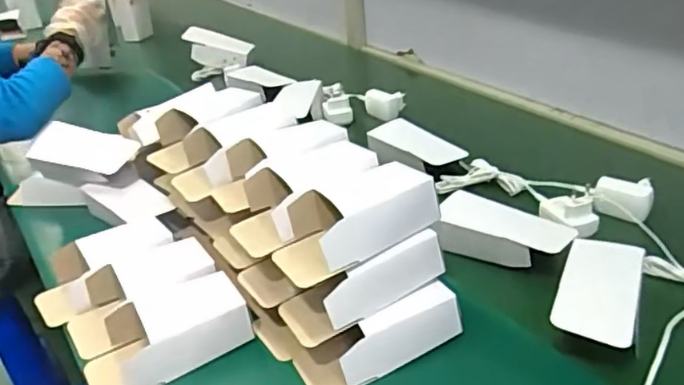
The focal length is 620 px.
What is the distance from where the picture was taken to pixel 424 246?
0.537 metres

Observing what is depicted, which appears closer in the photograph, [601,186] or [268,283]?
[268,283]

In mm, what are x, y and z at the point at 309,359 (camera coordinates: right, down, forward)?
(-29, 149, 553)

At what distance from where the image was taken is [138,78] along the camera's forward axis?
4.436 feet

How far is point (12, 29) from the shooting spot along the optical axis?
1.743 metres

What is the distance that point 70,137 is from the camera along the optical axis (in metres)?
0.808

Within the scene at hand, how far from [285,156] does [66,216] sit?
0.390 metres

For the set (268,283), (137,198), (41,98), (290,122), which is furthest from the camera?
(41,98)

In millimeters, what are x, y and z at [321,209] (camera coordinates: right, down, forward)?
(-19, 16, 563)

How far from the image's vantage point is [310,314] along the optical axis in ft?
1.794

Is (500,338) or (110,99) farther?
(110,99)

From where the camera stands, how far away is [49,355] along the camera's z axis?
141.0 centimetres

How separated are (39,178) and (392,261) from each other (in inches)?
21.60

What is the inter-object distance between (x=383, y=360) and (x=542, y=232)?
0.800 feet

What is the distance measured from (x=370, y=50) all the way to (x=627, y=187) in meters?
0.771

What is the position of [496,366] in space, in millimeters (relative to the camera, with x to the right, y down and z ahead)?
(130, 147, 523)

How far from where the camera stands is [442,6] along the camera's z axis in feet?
4.530

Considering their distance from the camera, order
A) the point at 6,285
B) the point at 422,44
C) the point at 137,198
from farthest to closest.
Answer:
the point at 422,44 > the point at 6,285 > the point at 137,198

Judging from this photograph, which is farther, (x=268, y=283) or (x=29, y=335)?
(x=29, y=335)

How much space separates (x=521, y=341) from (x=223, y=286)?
0.276 m

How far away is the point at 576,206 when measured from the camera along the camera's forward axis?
2.224ft

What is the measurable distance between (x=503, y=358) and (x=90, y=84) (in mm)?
1115

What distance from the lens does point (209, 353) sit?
1.827 feet
